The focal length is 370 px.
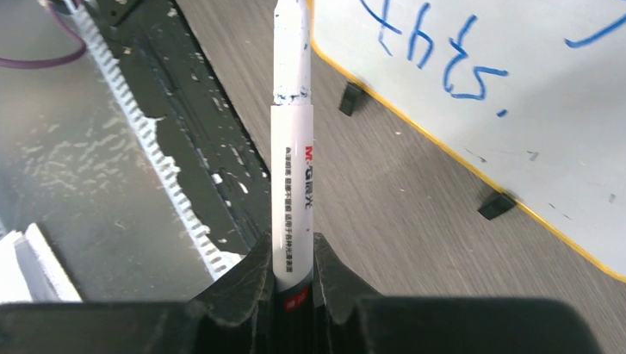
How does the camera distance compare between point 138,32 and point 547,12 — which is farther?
point 138,32

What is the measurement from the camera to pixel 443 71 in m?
0.233

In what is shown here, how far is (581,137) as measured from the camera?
197mm

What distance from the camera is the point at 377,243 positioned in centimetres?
34.5

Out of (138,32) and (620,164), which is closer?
(620,164)

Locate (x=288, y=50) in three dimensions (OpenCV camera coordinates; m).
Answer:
(-0.005, -0.028, 0.082)

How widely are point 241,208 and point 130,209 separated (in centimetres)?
16.2

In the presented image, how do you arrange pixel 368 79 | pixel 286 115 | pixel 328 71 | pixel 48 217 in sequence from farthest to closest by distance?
1. pixel 48 217
2. pixel 328 71
3. pixel 368 79
4. pixel 286 115

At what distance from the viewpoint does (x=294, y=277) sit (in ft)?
0.301

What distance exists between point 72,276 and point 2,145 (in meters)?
0.223

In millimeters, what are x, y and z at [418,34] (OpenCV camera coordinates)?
(63, -85, 225)

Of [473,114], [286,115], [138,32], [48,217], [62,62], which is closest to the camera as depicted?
[286,115]

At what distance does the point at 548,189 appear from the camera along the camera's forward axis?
243mm

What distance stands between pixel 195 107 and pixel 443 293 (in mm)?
309

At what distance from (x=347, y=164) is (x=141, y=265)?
30.3 cm

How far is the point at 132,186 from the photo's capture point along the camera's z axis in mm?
448

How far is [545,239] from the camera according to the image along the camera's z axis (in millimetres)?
293

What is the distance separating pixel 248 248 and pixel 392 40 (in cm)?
25.6

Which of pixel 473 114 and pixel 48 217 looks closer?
pixel 473 114

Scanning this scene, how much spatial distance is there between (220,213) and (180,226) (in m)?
0.061

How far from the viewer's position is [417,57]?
0.240 m

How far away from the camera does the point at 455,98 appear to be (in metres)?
0.242

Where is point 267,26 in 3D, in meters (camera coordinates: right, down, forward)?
(-0.043, -0.141, 0.354)
